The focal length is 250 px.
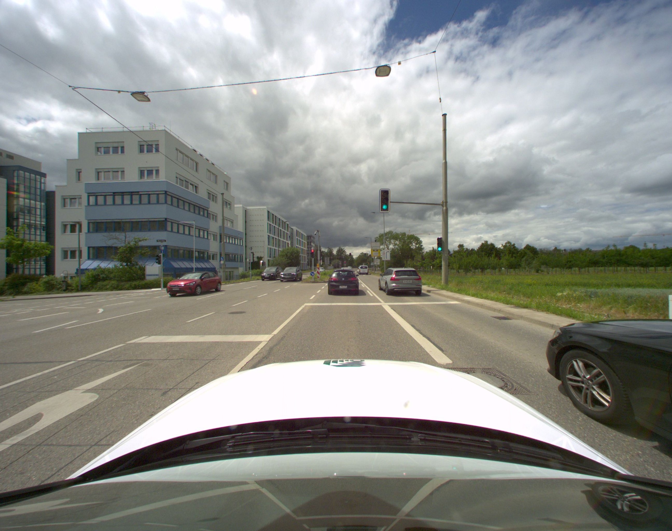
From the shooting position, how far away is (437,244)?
51.5 ft

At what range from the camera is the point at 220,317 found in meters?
7.91

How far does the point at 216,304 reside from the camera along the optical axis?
1107 centimetres

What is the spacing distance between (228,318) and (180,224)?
35722 millimetres

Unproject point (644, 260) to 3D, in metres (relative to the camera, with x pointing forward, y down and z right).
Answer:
(47.39, -0.61, 57.23)

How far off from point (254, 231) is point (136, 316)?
66.9 m

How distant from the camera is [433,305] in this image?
385 inches

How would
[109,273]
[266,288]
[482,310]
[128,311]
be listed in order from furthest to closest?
[109,273] → [266,288] → [128,311] → [482,310]

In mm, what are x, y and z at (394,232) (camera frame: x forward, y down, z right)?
(78509, -9587, 16961)

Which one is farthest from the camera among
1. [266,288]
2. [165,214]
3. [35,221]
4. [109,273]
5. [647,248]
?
[647,248]

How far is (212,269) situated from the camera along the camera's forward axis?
1681 inches

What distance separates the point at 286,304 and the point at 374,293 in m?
5.84

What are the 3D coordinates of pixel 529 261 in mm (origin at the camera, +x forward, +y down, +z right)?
(56829, -535, 42742)

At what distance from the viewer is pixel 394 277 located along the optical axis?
1293 cm

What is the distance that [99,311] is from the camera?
33.9ft

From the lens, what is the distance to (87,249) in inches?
1379

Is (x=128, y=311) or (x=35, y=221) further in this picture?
(x=35, y=221)

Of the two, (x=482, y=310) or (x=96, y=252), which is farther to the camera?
(x=96, y=252)

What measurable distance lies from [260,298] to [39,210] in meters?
61.5

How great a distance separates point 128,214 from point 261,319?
126 feet

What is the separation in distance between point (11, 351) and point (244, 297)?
27.8ft

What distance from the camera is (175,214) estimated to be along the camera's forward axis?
1403 inches

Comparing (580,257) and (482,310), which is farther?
(580,257)
